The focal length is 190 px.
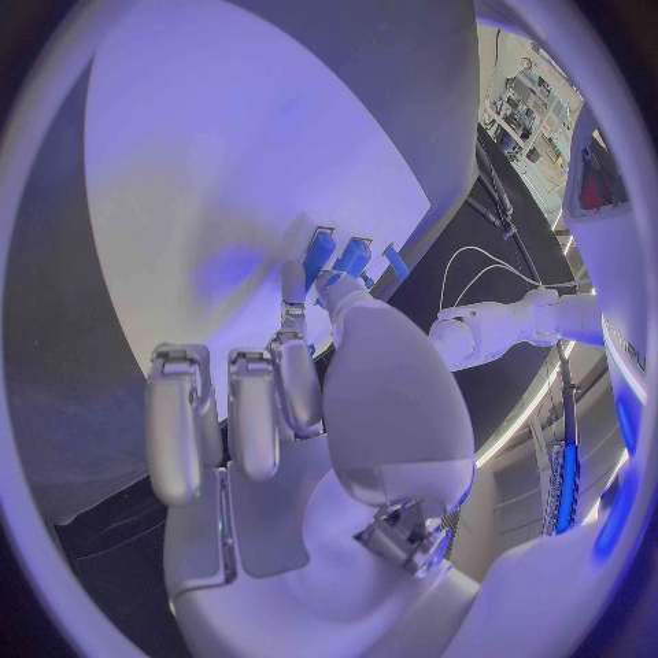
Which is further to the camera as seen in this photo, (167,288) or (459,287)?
(459,287)

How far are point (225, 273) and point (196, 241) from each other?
0.094ft

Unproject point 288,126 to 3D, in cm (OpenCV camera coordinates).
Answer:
(-1.5, -7.3, 6.4)

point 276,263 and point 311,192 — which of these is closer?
point 311,192

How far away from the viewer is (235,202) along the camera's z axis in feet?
0.246

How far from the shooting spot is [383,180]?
0.138m

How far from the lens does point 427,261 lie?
0.654 metres

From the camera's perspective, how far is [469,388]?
784mm

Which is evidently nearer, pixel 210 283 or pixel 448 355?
pixel 210 283

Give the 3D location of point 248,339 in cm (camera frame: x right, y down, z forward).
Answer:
(-7.4, 0.9, 17.7)

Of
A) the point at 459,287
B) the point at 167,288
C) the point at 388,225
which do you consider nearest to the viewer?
the point at 167,288

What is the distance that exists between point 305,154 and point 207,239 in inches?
2.40

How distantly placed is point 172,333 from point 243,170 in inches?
3.61

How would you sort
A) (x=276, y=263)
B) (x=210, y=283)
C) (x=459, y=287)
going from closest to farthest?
1. (x=210, y=283)
2. (x=276, y=263)
3. (x=459, y=287)

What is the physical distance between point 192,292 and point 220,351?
0.242 feet

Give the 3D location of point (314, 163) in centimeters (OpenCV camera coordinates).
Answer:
(-0.4, -7.4, 8.8)

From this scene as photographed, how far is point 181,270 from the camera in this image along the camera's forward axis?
77 mm

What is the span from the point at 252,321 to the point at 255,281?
0.043 meters

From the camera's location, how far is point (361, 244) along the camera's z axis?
0.148 meters

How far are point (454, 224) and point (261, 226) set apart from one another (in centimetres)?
75.2

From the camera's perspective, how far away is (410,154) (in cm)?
13.5

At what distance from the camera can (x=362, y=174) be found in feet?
0.389

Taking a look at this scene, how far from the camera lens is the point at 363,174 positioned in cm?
11.9
